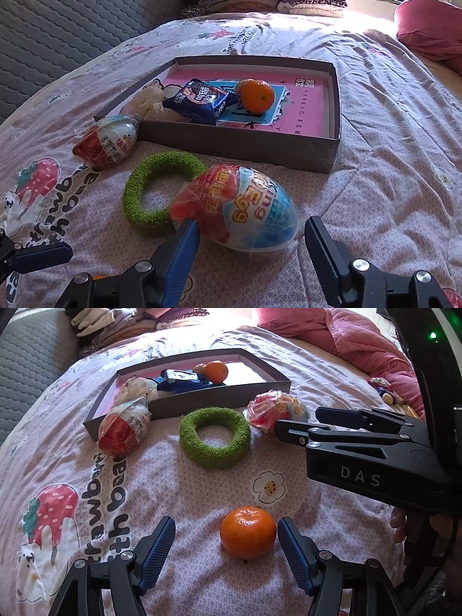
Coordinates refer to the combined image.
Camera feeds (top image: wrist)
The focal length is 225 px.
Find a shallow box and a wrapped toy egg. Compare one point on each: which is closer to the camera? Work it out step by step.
Shallow box: pixel (275, 147), depth: about 19.8 cm
Wrapped toy egg: pixel (245, 206), depth: about 11.5 cm
Depths: 11.5 < 19.8
Closer: wrapped toy egg
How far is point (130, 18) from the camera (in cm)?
80.4
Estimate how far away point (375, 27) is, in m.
0.747
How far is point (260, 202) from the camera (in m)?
0.117
